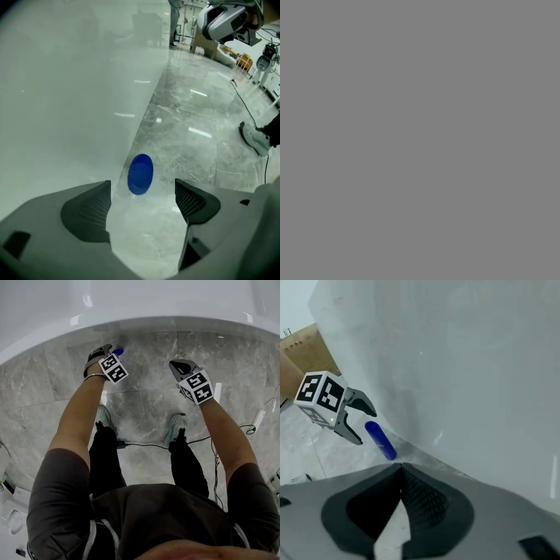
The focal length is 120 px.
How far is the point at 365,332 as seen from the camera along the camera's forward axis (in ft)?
0.73

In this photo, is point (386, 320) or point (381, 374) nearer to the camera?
point (386, 320)

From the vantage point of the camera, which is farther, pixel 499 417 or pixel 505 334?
pixel 499 417

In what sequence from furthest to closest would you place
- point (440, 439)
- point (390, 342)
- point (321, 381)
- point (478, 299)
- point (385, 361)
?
point (440, 439), point (385, 361), point (390, 342), point (321, 381), point (478, 299)

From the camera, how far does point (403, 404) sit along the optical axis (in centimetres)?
33.4

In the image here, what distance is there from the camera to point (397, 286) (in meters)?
0.12

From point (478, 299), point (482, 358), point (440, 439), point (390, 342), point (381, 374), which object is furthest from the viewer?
point (440, 439)

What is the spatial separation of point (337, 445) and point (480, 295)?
69.2 cm

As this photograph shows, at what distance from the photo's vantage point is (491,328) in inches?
4.51

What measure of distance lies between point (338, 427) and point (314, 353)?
124.1 cm

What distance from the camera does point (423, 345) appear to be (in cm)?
17.8

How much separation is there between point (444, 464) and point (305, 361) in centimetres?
144.5

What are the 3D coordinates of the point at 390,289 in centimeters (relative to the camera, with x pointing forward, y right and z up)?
(12.8, -3.8, 19.9)

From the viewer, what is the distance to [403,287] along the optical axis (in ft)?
0.39

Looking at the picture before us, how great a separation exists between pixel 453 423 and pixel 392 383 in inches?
6.81

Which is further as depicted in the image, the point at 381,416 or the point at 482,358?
the point at 381,416

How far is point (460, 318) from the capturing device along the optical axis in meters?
0.12

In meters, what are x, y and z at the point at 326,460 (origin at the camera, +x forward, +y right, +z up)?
(0.480, -0.422, -0.199)

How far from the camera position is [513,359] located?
125mm

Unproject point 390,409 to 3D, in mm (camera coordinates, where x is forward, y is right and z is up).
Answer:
(404, -98, 35)

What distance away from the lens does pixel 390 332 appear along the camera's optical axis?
0.19m

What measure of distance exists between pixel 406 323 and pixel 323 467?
0.62 m

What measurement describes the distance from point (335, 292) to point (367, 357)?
19.6 cm
